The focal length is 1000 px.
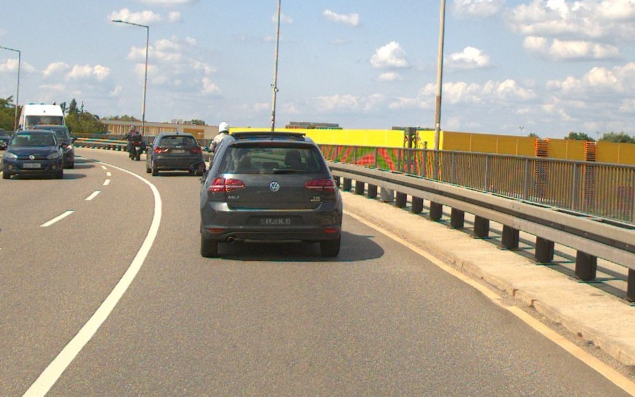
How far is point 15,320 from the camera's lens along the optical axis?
8.25m

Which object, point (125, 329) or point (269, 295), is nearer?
point (125, 329)

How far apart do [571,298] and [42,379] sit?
15.4 feet

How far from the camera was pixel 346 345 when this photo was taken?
7.13m

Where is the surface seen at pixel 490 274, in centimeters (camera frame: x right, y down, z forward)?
(184, 77, 1065)

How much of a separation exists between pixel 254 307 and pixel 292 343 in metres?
1.45

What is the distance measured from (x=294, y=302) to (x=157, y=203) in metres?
11.8

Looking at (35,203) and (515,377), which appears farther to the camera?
(35,203)

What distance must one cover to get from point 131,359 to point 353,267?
16.0 ft

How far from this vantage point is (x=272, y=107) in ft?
156

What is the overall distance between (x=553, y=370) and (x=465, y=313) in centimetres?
216

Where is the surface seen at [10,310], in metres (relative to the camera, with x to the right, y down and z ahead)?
(-2.57, 0.89, 8.51)

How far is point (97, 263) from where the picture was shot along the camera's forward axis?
11.5 metres

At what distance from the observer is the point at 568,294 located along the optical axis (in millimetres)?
9051

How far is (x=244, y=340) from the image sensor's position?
24.0 ft

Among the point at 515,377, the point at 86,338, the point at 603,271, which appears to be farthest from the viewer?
the point at 603,271

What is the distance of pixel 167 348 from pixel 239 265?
433 centimetres

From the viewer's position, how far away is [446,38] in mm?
27341

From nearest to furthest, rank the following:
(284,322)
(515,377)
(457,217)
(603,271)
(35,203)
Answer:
(515,377)
(284,322)
(603,271)
(457,217)
(35,203)

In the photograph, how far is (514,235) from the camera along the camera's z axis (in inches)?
495

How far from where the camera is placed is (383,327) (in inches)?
311

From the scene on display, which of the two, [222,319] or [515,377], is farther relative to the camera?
[222,319]

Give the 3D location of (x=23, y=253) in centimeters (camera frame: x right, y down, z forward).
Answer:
(-357, 63, 1228)
